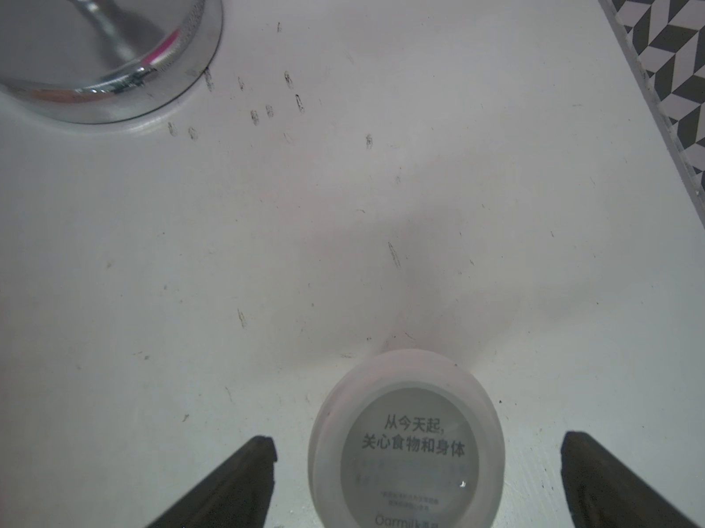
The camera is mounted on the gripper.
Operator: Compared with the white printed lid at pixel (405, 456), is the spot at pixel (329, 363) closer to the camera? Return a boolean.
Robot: False
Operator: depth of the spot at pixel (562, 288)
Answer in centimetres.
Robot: 18.1
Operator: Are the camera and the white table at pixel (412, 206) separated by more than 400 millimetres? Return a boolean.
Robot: False
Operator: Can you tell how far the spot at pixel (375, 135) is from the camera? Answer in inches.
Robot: 8.3
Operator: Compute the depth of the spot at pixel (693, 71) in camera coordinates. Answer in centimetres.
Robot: 23.2
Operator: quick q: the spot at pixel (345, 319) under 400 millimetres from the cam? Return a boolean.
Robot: True
